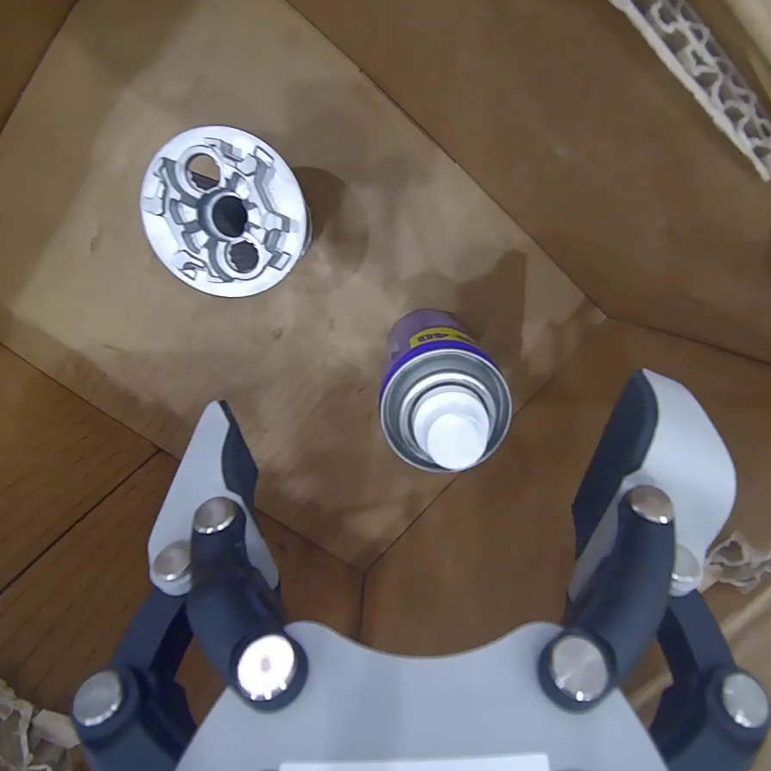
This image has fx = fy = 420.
What's the range from the camera to the silver metal wheel? Answer in metres. 0.149 metres.
gripper aperture needed for the silver metal wheel? Answer in metres. 0.059 metres.
Camera distance of the purple spray can? Answer in metres. 0.121 metres.
